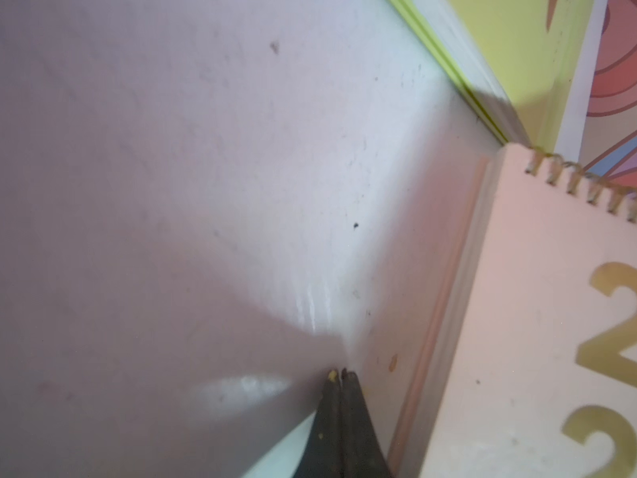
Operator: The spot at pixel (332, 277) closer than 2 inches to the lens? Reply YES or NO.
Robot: NO
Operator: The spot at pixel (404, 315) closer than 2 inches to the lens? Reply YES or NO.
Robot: NO
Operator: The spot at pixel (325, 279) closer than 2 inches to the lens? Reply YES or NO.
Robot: NO
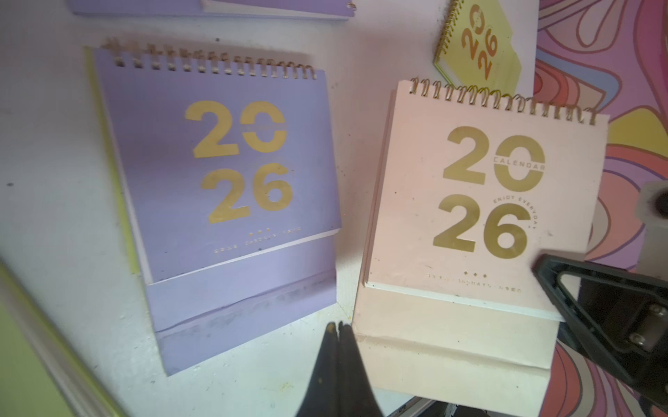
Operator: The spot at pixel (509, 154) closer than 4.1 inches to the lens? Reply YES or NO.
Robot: NO
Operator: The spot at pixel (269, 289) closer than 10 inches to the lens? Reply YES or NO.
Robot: YES
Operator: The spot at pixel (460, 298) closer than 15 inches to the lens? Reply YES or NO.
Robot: YES
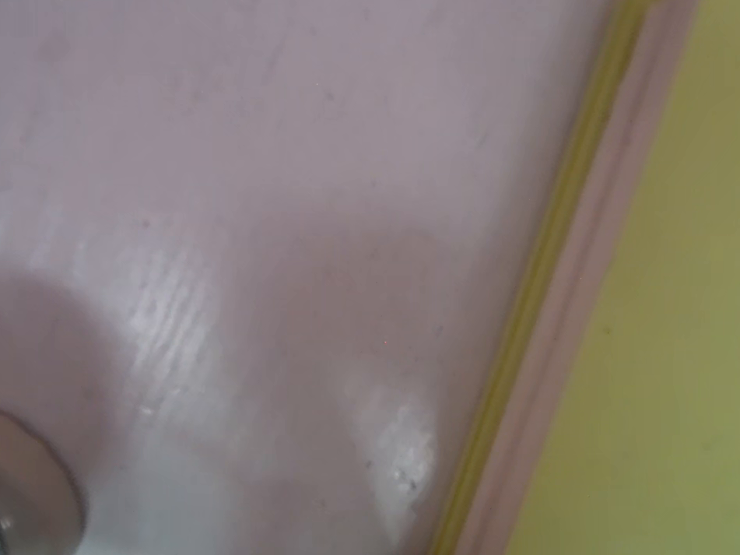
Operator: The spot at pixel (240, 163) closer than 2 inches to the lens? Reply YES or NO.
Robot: NO
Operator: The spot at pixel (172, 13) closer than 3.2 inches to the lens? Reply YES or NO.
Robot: YES
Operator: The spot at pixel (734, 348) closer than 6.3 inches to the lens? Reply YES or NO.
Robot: YES
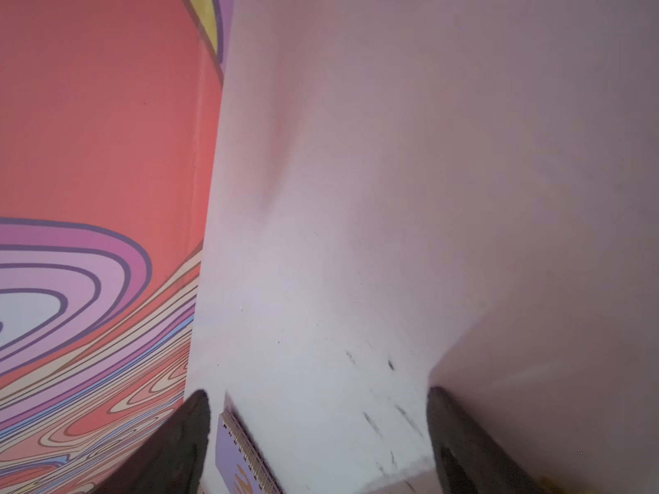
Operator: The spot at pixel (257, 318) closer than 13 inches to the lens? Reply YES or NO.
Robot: YES
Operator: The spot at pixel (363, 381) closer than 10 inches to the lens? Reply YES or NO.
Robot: YES
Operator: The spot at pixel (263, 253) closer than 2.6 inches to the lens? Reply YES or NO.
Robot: NO
